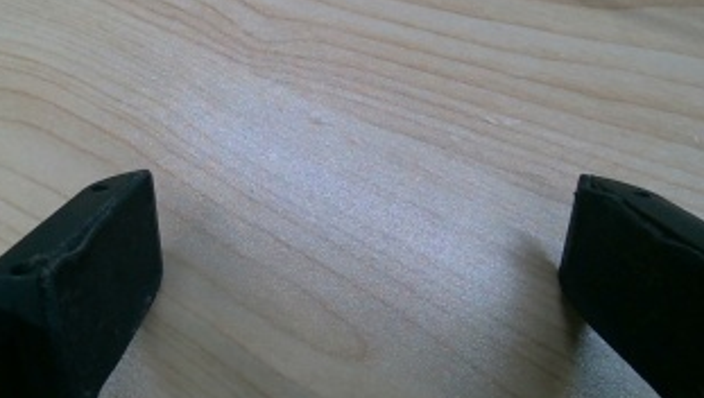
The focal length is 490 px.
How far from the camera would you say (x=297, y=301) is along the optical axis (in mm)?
98

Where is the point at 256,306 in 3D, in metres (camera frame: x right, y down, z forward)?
(-0.019, 0.021, 0.097)

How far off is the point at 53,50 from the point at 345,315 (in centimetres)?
10.0

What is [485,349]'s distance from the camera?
0.097 metres

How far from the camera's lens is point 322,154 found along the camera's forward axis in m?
0.113

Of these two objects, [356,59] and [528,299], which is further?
[356,59]

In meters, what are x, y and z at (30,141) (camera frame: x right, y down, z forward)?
(-0.075, -0.013, 0.109)

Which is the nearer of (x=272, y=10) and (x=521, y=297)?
(x=521, y=297)

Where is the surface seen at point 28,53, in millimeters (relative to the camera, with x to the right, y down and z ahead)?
(-84, -38, 120)

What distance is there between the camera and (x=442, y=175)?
4.43 inches

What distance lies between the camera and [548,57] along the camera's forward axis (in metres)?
0.129

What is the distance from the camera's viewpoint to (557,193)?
112 millimetres

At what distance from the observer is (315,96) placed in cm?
12.0

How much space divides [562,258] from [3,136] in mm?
127

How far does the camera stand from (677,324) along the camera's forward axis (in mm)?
67

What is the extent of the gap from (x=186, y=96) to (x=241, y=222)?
0.037 metres

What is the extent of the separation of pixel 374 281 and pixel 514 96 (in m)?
0.059

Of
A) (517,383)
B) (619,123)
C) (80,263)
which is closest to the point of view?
(80,263)

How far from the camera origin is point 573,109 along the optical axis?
0.402 feet

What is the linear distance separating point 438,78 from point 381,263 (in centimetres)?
5.1

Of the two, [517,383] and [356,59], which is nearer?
[517,383]

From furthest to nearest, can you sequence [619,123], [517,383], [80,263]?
[619,123] → [517,383] → [80,263]

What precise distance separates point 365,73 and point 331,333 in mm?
64
